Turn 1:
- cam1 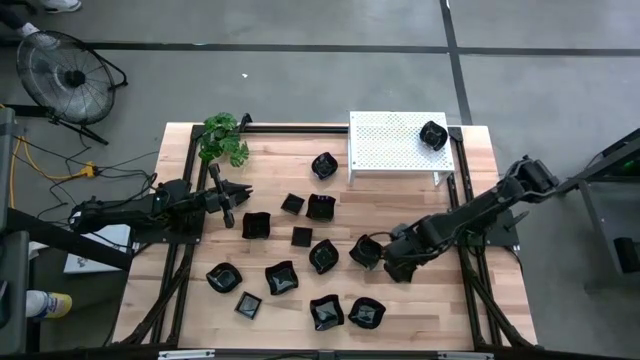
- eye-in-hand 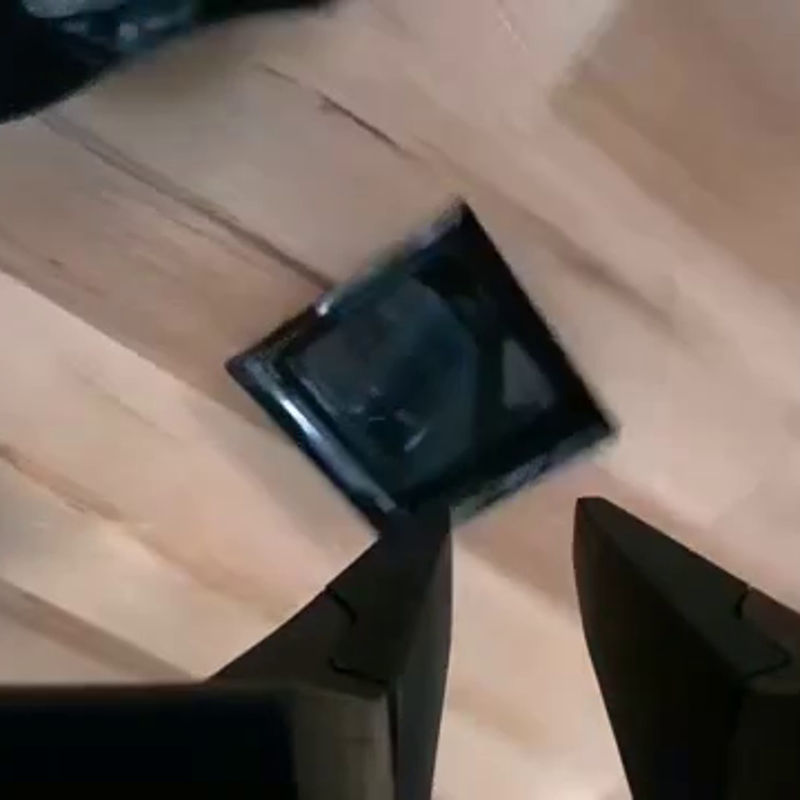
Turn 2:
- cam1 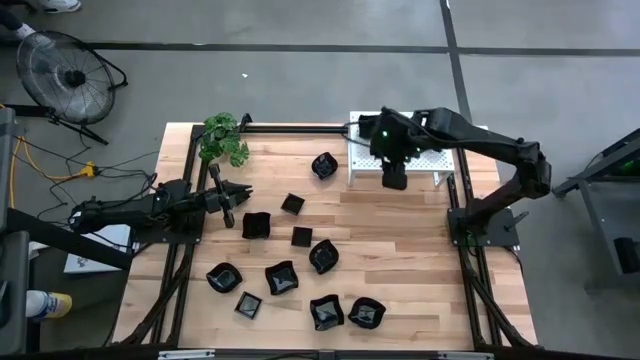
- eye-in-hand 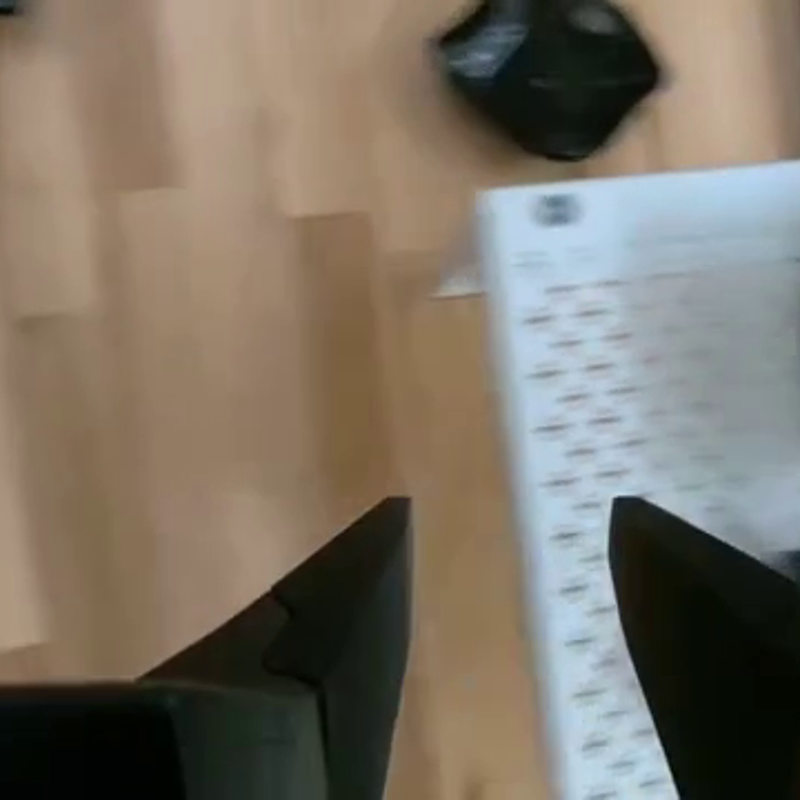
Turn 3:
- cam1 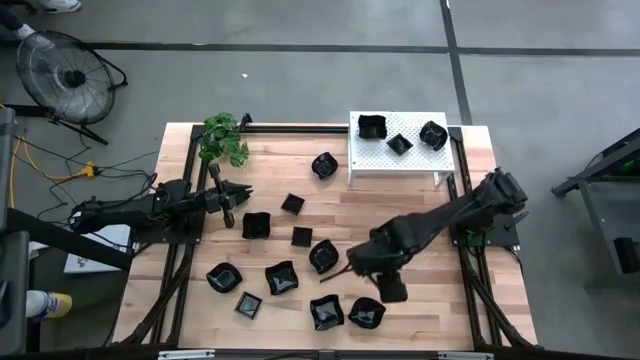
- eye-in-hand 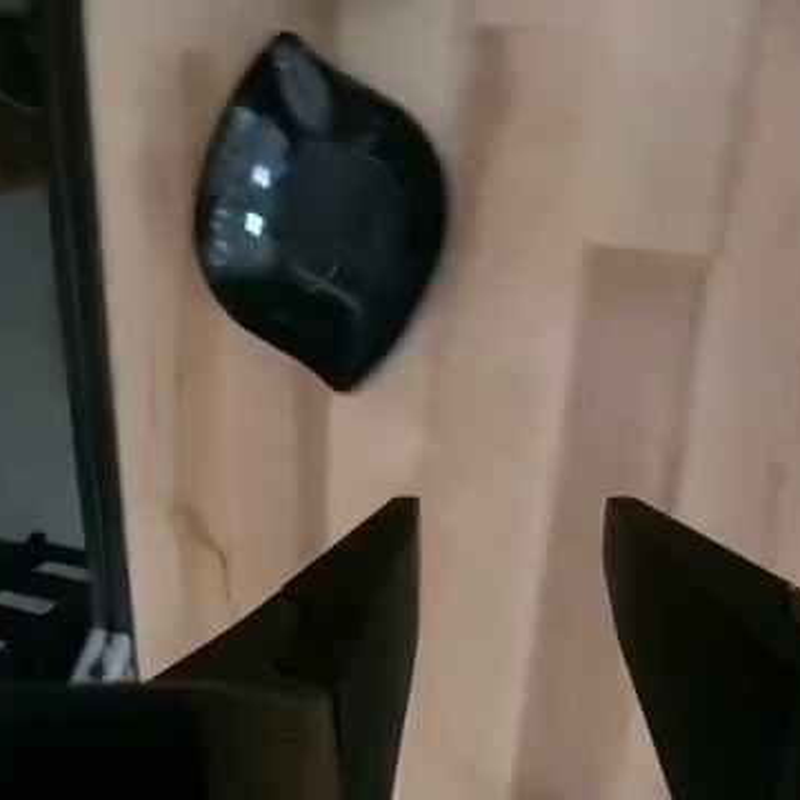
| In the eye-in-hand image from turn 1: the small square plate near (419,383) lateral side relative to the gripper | Left |
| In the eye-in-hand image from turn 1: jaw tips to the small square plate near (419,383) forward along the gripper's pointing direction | 5.6cm |
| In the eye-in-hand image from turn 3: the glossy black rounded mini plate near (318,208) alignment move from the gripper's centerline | Left by 5.3cm / up by 3.3cm |
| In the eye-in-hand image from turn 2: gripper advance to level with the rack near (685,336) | 11.2cm |
